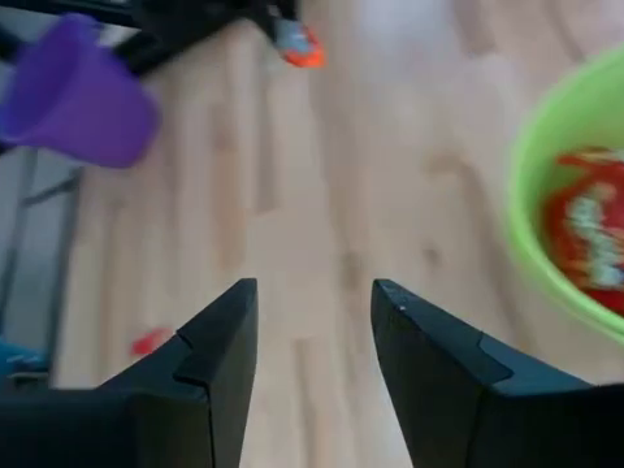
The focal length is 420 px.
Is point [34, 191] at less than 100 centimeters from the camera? no
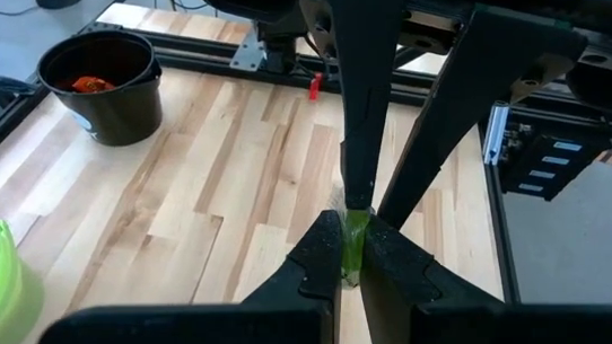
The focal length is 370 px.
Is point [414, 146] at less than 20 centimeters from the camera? yes
